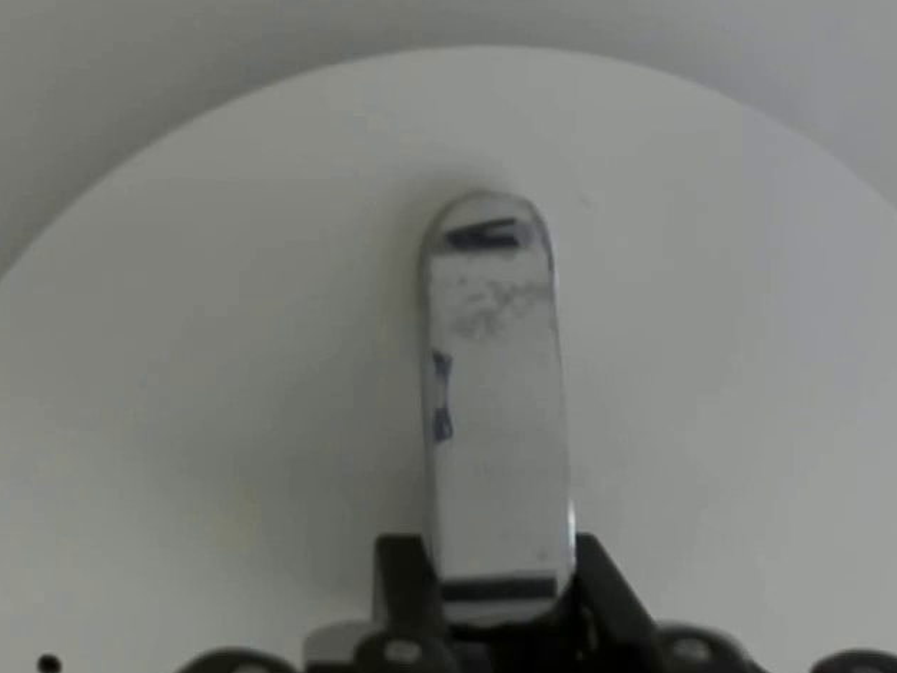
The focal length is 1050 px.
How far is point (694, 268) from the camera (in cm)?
17.9
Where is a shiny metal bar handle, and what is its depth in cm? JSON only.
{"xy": [497, 401], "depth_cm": 16.6}
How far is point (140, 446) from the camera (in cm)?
18.4
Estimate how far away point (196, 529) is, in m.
0.187
